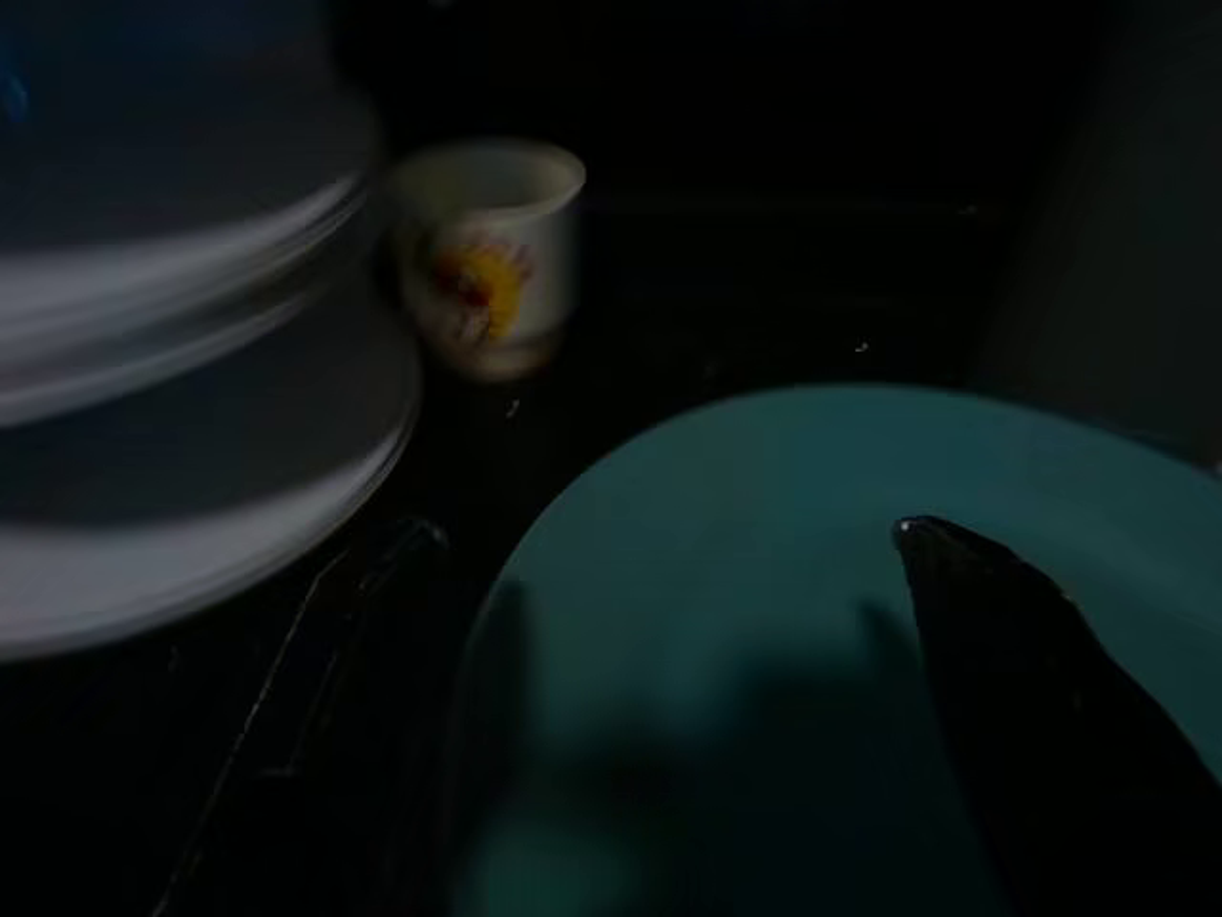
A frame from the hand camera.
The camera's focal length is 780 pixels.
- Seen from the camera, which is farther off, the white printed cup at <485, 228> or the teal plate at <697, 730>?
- the white printed cup
